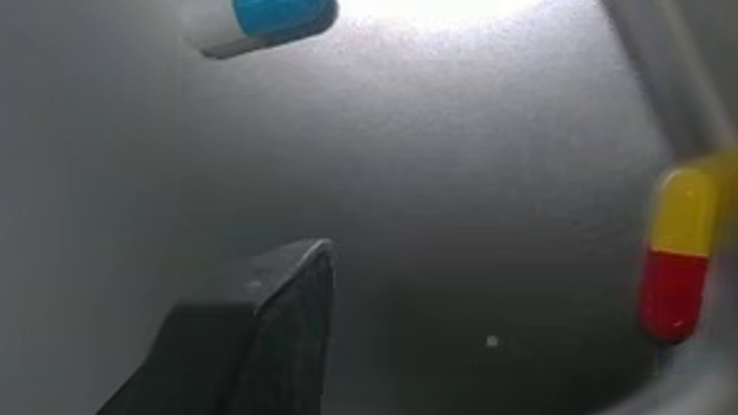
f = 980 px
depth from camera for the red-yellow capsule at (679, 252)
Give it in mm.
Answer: Seen from the camera, the red-yellow capsule at (679, 252) lies at a depth of 122 millimetres.
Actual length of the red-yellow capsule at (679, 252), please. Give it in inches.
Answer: The longest side of the red-yellow capsule at (679, 252) is approximately 0.9 inches.
